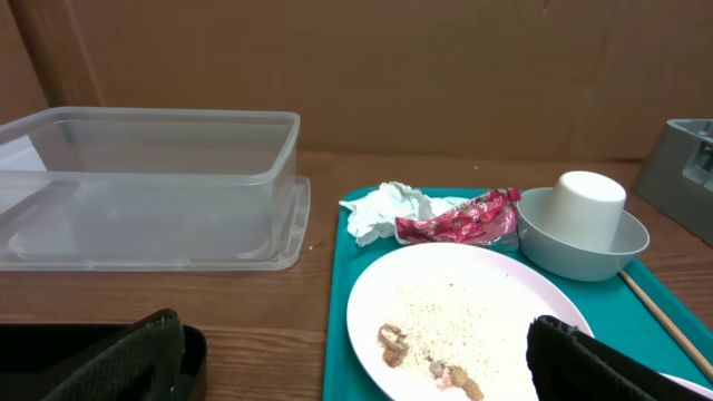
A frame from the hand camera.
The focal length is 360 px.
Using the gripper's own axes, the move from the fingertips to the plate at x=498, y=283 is 13.0 cm right, 14.1 cm down and 19.4 cm forward.
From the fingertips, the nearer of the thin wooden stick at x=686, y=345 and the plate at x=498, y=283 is the plate.
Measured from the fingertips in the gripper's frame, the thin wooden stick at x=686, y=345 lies 26.4 cm right, 15.7 cm down and 13.7 cm forward.
